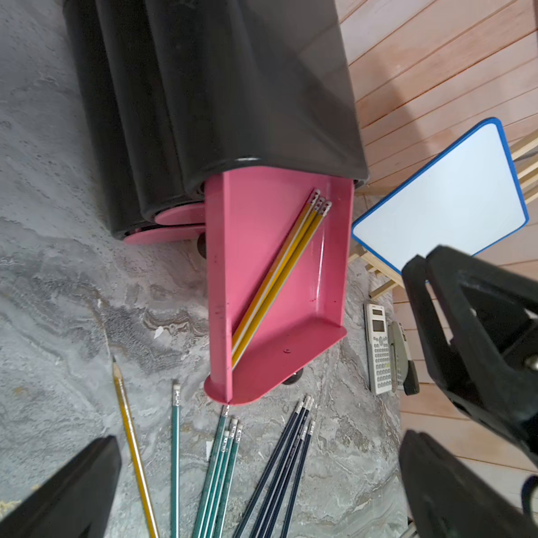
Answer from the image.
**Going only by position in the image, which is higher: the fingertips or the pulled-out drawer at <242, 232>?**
the pulled-out drawer at <242, 232>

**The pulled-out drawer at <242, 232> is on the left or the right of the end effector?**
left

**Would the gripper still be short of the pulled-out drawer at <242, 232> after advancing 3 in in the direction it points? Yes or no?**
yes

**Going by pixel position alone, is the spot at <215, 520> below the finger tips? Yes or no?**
yes

